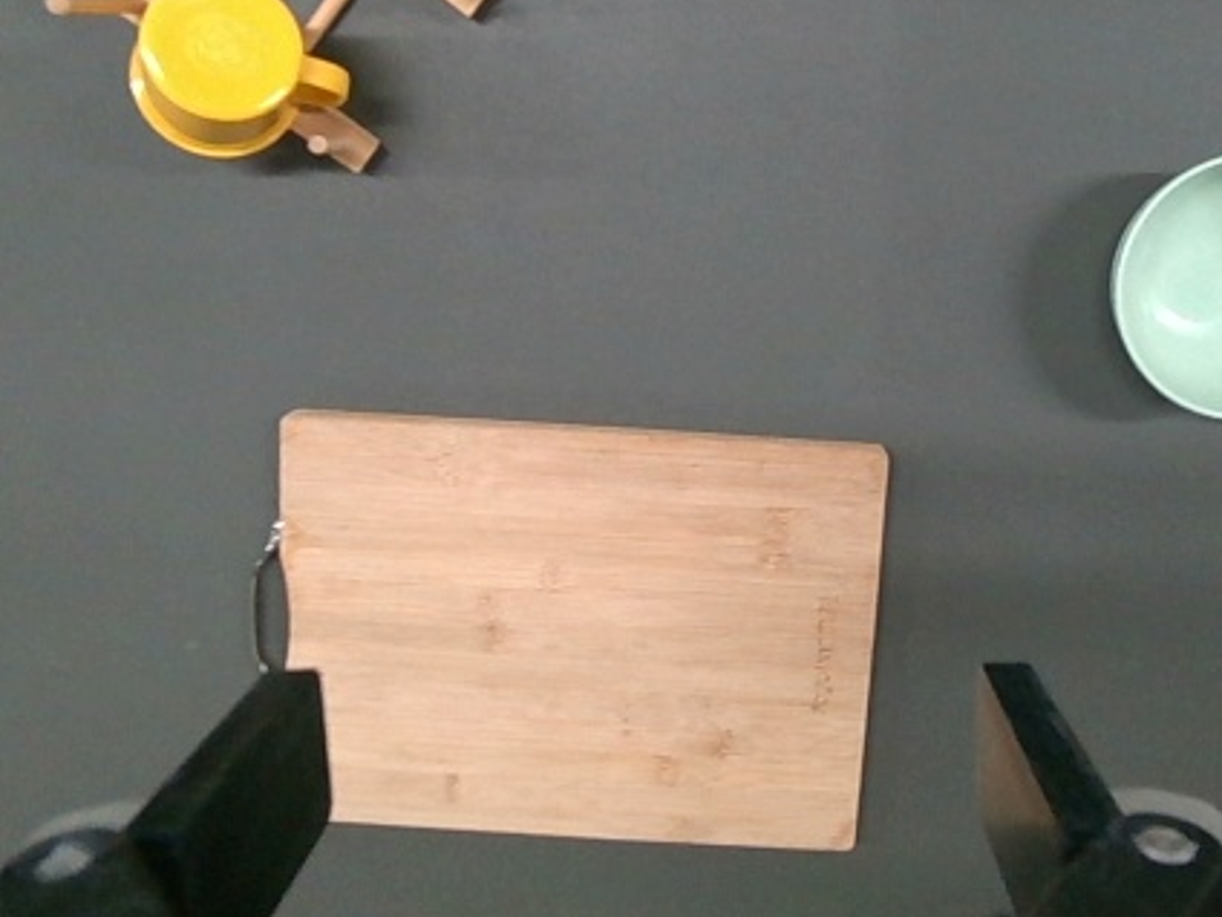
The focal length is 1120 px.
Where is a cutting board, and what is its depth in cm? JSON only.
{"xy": [574, 632], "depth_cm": 62.4}
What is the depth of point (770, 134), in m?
0.596
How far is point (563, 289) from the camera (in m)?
0.607
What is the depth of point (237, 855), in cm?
12.3
